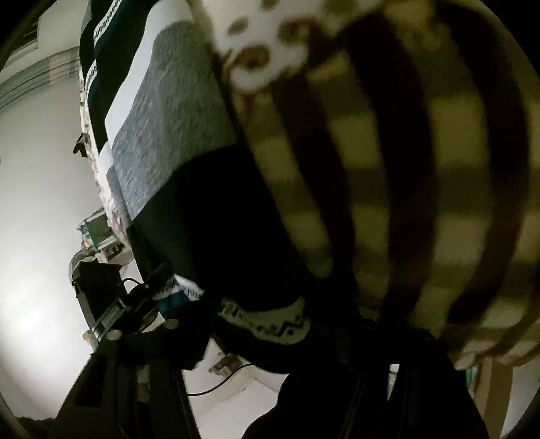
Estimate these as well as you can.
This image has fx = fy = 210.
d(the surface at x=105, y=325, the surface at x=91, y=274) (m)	0.057
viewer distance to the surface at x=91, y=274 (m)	0.162
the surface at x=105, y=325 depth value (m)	0.155
